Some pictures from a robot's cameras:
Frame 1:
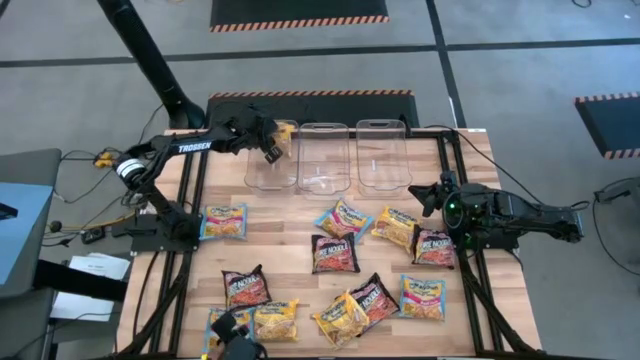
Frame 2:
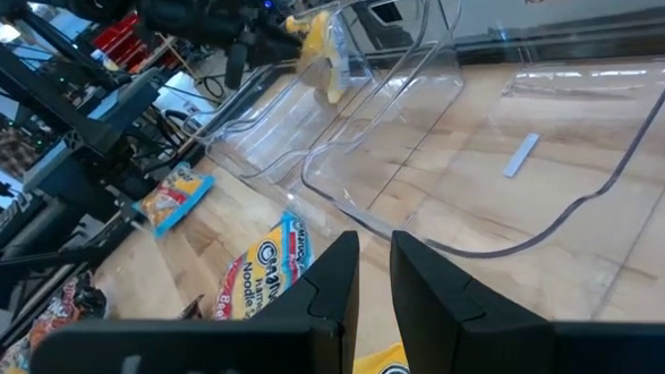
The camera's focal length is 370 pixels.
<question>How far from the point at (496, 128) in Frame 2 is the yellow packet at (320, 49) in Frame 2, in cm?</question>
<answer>approx. 28.3 cm</answer>
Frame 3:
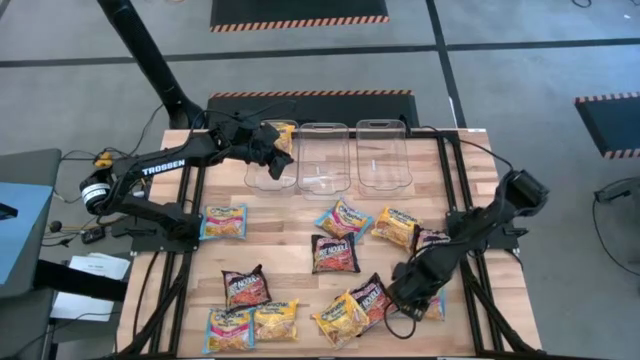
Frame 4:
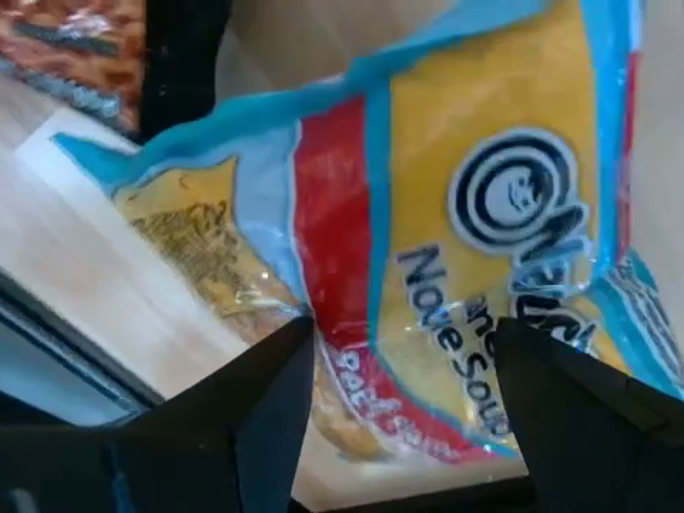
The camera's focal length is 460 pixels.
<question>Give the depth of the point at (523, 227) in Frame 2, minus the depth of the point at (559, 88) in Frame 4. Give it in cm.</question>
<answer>16.8 cm</answer>
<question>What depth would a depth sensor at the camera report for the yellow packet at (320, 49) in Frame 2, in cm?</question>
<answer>approx. 50.4 cm</answer>
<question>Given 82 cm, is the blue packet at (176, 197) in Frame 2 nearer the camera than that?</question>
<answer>yes</answer>
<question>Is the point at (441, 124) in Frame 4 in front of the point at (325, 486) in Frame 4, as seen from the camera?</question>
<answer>yes</answer>
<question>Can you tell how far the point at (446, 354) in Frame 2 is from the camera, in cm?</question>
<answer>approx. 6.2 cm</answer>
